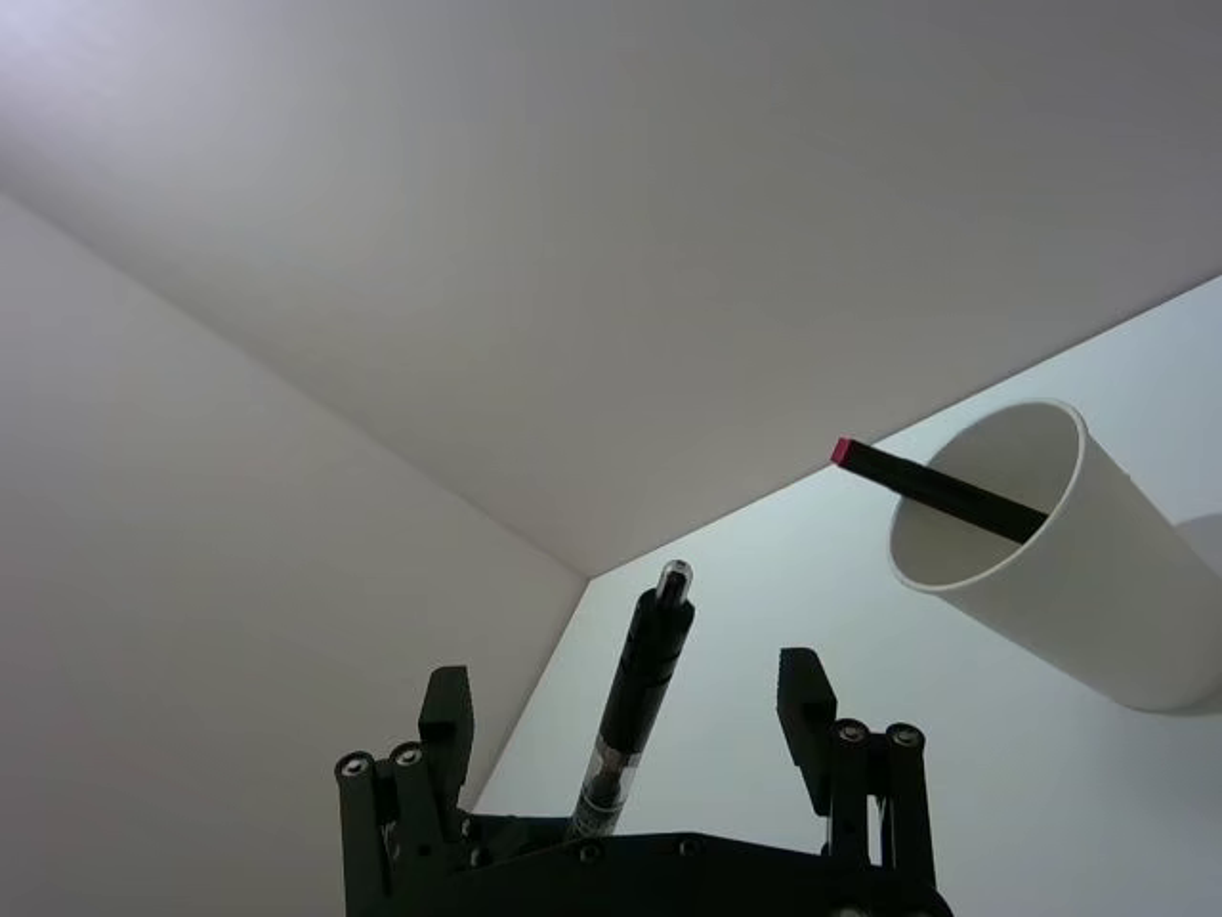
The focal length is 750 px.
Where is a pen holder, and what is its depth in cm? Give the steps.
Position in the image: (1104, 593)
Endpoints: (1029, 651), (1126, 475)
Size in the image = sqrt((1126 - 1029)**2 + (651 - 475)**2) = 201 px
True size ~ 7.5 cm
Distance = focal length * true size / size in the image = 750 * 7.5 / 201 = 28.0 cm
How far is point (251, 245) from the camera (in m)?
0.74
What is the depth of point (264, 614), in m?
0.84
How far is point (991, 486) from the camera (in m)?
0.32
